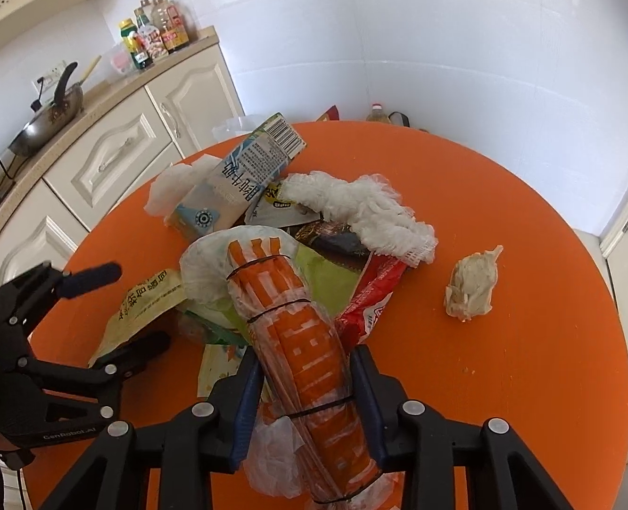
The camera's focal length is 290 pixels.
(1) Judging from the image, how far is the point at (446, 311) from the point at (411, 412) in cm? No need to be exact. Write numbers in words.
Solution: ten centimetres
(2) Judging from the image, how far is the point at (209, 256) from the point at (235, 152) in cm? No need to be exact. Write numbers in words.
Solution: eleven centimetres
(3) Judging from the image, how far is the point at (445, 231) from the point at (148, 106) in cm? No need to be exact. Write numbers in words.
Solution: eighty-eight centimetres
